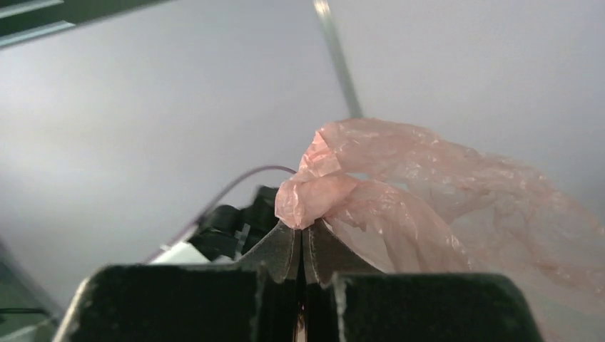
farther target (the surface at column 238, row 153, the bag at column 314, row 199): surface at column 238, row 153
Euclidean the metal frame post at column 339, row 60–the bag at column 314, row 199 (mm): 995
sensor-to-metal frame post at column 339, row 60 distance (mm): 1027
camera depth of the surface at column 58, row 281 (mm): 746
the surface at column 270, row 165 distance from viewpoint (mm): 967
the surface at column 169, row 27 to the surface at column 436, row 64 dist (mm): 679
